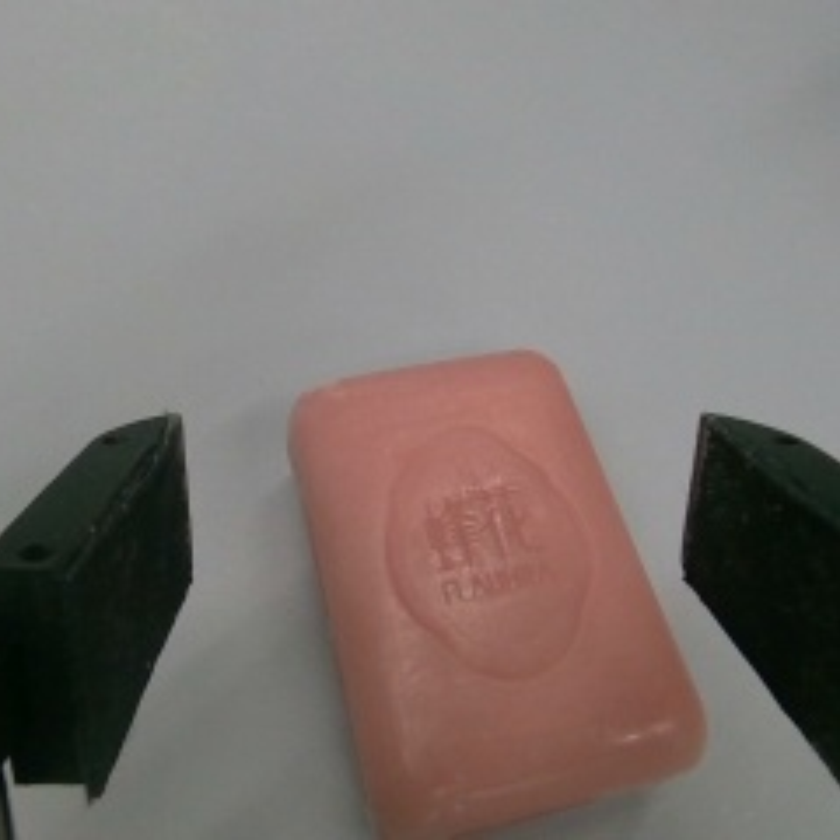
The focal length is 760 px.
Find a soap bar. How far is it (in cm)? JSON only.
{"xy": [523, 708], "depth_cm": 11.0}
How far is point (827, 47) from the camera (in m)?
0.239
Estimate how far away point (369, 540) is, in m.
0.123
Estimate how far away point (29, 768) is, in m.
0.070
